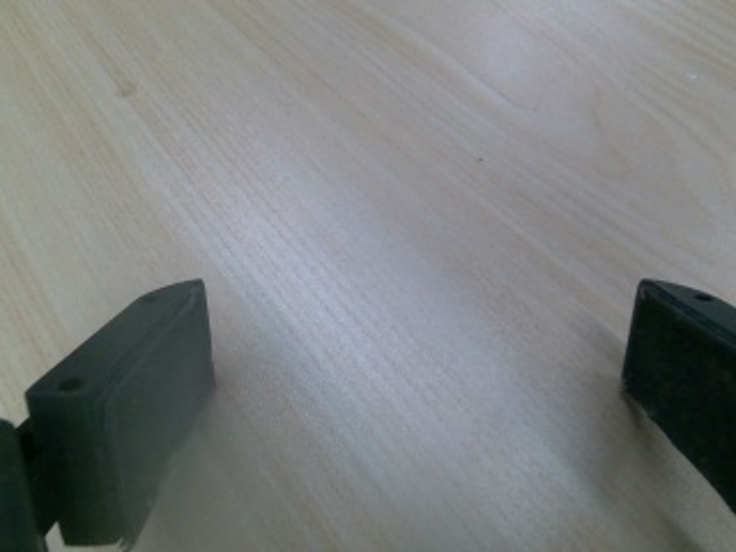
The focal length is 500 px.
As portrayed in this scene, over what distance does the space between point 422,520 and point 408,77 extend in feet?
0.378

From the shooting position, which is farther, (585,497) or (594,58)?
(594,58)

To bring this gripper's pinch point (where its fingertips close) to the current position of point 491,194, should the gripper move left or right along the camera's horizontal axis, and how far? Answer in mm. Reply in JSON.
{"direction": "right", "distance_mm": 20}

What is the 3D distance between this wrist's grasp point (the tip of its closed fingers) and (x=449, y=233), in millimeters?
20

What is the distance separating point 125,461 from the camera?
6.3 cm

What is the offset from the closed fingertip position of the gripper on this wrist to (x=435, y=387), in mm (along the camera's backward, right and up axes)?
(12, 3, -16)

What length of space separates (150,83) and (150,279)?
0.215ft

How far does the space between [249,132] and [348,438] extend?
0.277 feet

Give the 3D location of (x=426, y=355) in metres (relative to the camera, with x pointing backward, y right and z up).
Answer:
(-0.104, 0.012, -0.017)

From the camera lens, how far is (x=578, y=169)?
0.127m

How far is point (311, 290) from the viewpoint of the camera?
0.112 metres

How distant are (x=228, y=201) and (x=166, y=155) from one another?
0.078ft

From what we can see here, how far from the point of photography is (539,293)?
0.110 m

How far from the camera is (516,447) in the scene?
0.311ft

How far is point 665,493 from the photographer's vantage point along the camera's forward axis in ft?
0.297

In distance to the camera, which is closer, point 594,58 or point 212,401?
point 212,401

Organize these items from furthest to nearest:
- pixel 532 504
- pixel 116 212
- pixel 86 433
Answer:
pixel 116 212, pixel 532 504, pixel 86 433

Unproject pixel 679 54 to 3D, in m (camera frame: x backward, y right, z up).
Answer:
(-0.147, 0.093, 0.066)

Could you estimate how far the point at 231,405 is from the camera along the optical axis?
100mm

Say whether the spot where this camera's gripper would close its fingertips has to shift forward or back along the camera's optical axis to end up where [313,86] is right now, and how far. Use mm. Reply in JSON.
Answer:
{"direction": "forward", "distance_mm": 30}

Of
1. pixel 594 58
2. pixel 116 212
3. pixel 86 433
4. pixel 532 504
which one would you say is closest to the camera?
pixel 86 433

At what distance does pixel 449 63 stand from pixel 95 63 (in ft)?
0.346

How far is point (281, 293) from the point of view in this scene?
111mm

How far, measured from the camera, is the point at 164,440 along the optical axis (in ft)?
0.243

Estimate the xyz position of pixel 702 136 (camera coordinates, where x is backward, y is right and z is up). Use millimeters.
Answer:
(-131, 89, 37)

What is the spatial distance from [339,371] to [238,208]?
0.160ft

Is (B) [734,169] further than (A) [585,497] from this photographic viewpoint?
Yes
